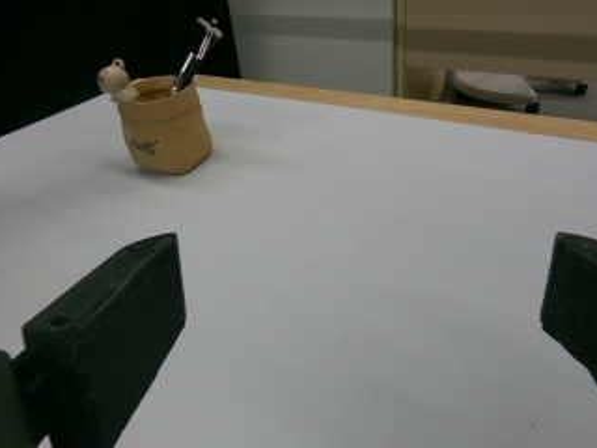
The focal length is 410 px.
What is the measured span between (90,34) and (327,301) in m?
1.214

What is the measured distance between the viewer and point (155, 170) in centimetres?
41.2

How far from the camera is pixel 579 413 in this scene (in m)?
0.179

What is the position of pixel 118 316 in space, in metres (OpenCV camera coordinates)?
(-0.029, 0.015, 0.069)

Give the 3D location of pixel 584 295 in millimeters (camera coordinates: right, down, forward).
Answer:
(59, 15, 79)

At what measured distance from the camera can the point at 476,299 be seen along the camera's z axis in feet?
0.787

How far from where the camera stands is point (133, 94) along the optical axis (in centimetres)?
38.6

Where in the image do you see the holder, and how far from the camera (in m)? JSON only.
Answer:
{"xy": [163, 126], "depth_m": 0.381}

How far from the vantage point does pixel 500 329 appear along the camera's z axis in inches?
8.71

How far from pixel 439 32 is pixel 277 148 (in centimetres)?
121.1

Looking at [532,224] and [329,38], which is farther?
[329,38]

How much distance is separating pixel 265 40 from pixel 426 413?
1687 millimetres

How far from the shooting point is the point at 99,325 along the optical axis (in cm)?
6.4

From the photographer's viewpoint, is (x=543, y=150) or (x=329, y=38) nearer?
(x=543, y=150)

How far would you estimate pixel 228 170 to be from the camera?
0.409 metres

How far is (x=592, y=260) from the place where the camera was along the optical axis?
0.077m

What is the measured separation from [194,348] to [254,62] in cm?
167.2

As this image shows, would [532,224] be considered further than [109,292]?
Yes
